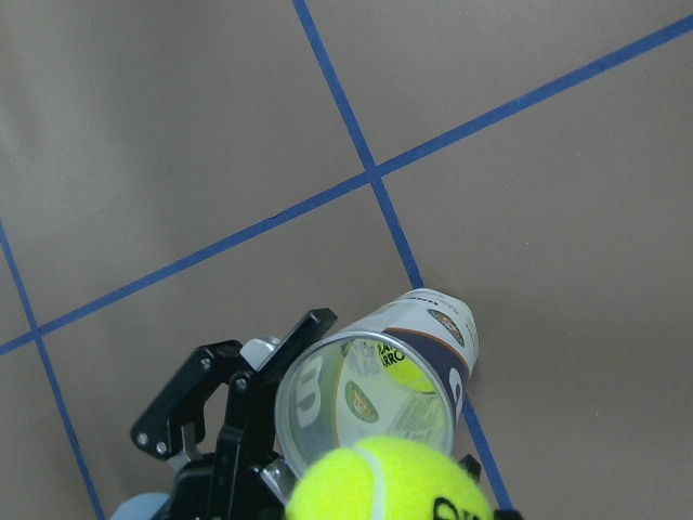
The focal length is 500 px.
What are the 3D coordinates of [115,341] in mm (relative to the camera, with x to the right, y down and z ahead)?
(-232, 84, 500)

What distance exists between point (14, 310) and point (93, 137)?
0.211m

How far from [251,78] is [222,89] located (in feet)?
0.099

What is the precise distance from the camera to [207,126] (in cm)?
45.7

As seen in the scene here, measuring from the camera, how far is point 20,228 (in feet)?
1.738

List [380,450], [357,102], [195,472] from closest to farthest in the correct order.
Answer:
[380,450] → [195,472] → [357,102]

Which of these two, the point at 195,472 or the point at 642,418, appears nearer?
the point at 195,472

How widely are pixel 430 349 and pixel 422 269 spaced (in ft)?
0.602

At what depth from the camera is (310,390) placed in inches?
9.50

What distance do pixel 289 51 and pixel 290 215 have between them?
0.140 meters

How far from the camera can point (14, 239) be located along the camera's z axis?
53.3 centimetres

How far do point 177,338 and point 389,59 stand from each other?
0.318 meters

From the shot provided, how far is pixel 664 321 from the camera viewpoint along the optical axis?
0.356 metres

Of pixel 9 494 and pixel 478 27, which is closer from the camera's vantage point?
pixel 478 27

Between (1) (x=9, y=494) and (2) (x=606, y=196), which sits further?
(1) (x=9, y=494)

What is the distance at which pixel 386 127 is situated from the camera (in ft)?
1.339

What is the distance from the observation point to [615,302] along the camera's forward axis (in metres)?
0.365

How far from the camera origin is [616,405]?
0.368 metres

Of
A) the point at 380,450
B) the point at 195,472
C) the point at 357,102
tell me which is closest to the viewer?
the point at 380,450

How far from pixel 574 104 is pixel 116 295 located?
1.455 feet

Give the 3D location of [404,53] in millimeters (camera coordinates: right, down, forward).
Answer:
(46, -164, 400)

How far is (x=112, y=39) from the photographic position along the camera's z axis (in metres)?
0.482

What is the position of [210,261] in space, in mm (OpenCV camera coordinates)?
(-126, 3, 463)
